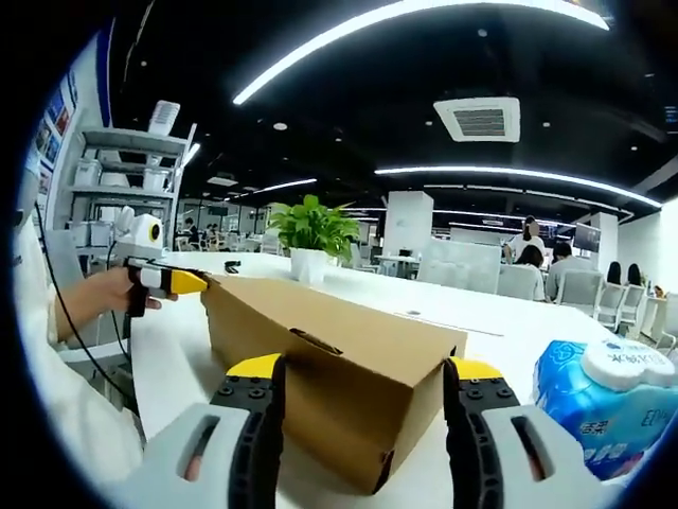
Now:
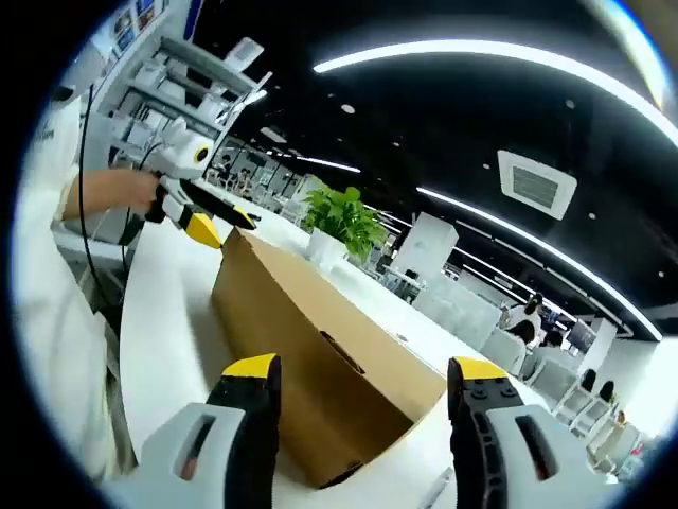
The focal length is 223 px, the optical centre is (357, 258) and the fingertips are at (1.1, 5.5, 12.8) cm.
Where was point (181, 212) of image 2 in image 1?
[160, 277]
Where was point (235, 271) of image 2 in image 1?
[221, 316]
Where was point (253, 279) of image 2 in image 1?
[241, 317]
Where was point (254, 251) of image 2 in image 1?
[228, 290]
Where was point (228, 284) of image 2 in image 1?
[221, 332]
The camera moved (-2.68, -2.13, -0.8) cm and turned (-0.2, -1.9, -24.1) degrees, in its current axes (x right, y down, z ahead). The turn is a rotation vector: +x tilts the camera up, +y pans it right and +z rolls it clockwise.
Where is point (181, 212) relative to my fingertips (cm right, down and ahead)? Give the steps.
Match in image 1: (160, 277)
Lens distortion: too large to triangulate
Depth ≈ 19.6 cm
Right of the camera ≈ -20.5 cm
Down from the camera ≈ -5.3 cm
Offset = (right, down, depth) - fingertips = (-20.5, -5.3, 19.6) - (1.1, 5.5, 12.8) = (-21.6, -10.8, 6.8) cm
Between the fingers? no
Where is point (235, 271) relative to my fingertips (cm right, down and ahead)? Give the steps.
Match in image 1: (221, 316)
Lens distortion: too large to triangulate
Depth ≈ 23.6 cm
Right of the camera ≈ -14.4 cm
Down from the camera ≈ 1.6 cm
Offset = (right, down, depth) - fingertips = (-14.4, 1.6, 23.6) - (1.1, 5.5, 12.8) = (-15.5, -3.9, 10.8) cm
Between the fingers? no
